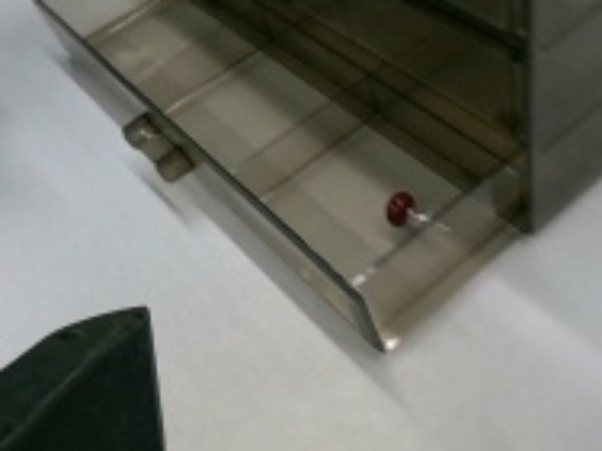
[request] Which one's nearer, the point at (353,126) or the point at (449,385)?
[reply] point at (449,385)
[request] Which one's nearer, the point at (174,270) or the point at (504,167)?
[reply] point at (504,167)
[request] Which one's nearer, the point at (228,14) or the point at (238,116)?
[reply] point at (238,116)
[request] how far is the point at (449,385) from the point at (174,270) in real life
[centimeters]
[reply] 10.6
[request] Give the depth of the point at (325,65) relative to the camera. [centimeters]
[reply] 27.5
